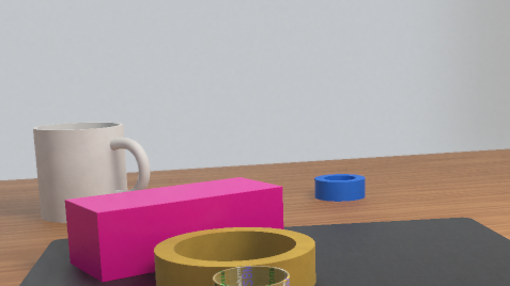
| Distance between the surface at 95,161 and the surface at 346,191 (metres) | 0.235 m |
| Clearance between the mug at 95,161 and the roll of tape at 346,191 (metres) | 0.168 m |
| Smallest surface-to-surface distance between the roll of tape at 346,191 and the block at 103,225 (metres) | 0.149 m |
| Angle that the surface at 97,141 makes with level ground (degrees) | 90 degrees |
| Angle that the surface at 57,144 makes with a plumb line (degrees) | 0 degrees |
